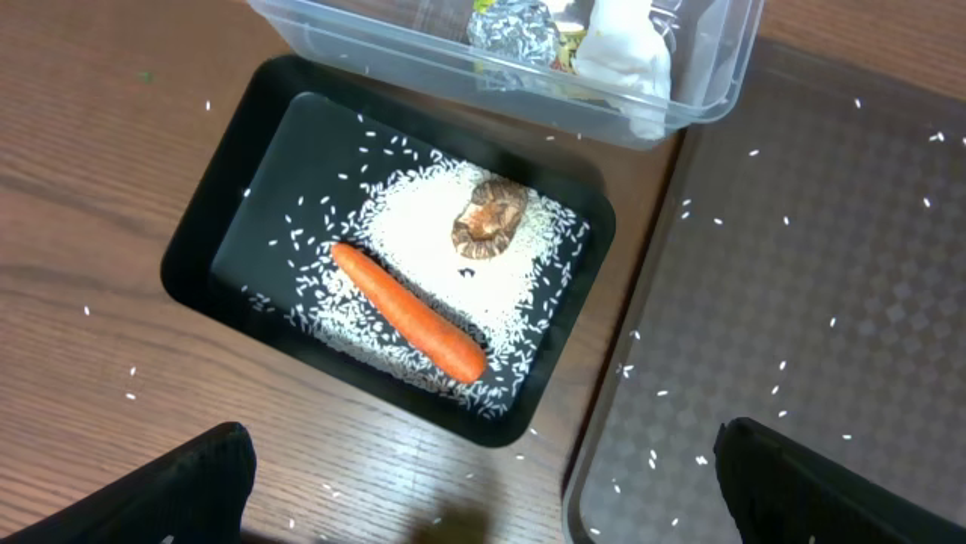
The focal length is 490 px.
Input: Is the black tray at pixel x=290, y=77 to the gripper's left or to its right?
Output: left
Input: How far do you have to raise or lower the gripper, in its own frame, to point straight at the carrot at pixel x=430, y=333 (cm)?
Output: 11.4 centimeters down
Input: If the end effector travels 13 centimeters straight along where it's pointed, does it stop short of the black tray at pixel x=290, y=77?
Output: yes
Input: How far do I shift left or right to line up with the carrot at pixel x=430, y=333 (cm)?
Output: 3.8 centimeters to the left
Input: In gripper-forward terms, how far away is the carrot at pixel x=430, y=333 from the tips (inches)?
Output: approx. 8.4 inches
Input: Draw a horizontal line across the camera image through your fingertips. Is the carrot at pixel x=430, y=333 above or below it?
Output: above
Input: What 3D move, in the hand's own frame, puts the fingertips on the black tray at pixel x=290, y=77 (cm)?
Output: 14.6 centimeters to the left, 4.3 centimeters up, 31.9 centimeters forward
